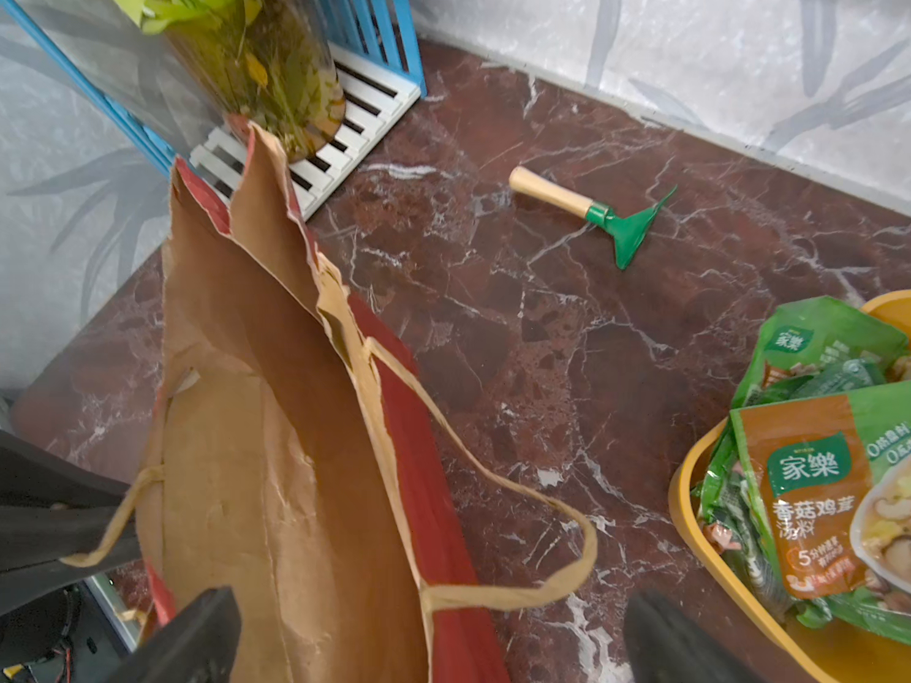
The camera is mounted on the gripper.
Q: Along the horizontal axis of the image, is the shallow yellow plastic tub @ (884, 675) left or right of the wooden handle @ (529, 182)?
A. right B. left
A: A
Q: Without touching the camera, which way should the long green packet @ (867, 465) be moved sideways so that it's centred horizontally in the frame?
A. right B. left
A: B
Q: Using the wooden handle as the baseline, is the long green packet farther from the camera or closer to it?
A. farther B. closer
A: B
